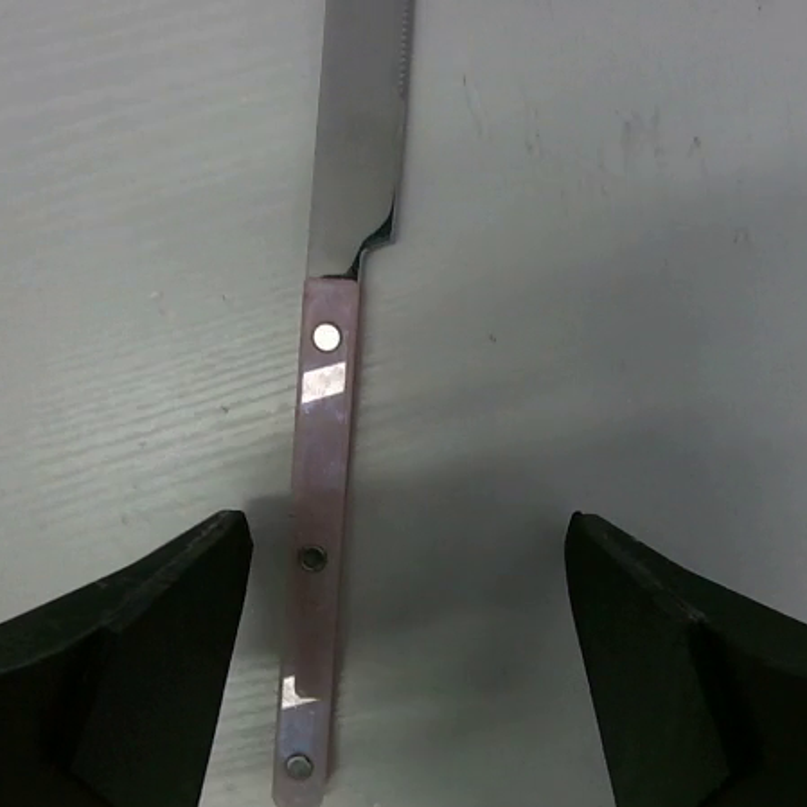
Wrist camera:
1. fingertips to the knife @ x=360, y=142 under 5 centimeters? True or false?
False
